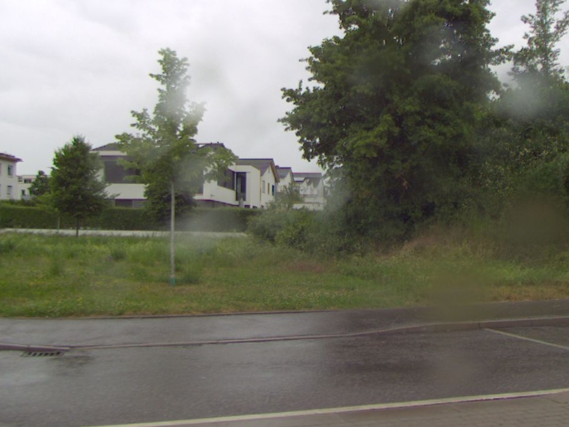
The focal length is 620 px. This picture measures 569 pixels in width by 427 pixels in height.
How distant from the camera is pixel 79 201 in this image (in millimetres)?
34735

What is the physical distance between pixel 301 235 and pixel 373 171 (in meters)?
5.93

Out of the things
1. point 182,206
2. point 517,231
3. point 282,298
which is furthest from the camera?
point 182,206

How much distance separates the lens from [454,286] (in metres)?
13.5

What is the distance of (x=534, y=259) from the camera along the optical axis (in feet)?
55.4

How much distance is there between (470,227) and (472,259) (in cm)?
384

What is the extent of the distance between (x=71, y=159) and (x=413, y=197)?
22.0 m

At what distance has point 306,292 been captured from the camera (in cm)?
1279

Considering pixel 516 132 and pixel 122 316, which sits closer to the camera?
pixel 122 316

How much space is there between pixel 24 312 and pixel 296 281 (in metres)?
6.76

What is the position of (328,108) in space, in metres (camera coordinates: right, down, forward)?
(1.43, -3.27, 20.20)

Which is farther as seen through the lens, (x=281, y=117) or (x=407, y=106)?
(x=281, y=117)

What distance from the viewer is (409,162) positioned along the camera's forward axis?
19170mm

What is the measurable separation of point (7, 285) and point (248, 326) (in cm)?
603

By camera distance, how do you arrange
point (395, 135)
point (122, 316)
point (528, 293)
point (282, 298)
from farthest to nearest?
point (395, 135)
point (528, 293)
point (282, 298)
point (122, 316)

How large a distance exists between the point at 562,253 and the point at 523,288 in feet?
14.2

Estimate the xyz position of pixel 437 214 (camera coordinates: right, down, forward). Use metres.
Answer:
(4.82, 0.03, 19.62)

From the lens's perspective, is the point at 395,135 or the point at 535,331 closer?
the point at 535,331

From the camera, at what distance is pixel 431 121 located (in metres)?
19.5

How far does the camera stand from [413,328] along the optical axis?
9.73 metres

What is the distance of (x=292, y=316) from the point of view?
1080cm

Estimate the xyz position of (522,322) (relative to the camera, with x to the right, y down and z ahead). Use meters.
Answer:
(3.99, 1.76, 10.38)

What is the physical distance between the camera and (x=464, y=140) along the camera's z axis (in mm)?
21392
